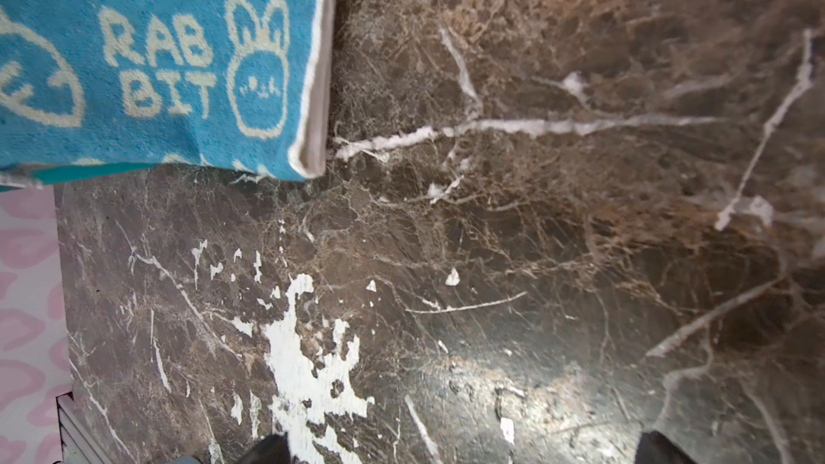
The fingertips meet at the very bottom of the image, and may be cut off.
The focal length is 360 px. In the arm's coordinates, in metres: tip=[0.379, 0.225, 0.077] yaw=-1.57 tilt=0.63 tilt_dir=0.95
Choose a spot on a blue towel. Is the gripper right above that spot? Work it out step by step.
Blue towel: pixel (142, 44)
Spot straight below the gripper: (538, 360)
Gap right in the picture ≈ -0.216 m
Gap up in the picture ≈ 0.145 m
Picture right, in the arm's axes = (cos(yaw), sin(yaw)) = (cos(-1.57), sin(-1.57)) = (0.001, -1.000)
Picture up, in the arm's axes = (-sin(yaw), cos(yaw)) = (1.000, 0.001)
Move = gap right · picture right + gap up · picture up = -0.216 · (0.001, -1.000) + 0.145 · (1.000, 0.001) = (0.145, 0.216) m
Goal = tip + move = (0.379, 0.225) + (0.145, 0.216) = (0.524, 0.441) m
Distance to move = √(0.145² + 0.216²) = 0.260 m
Lined up (within 0.02 m)? 0.260 ≥ 0.02, so no
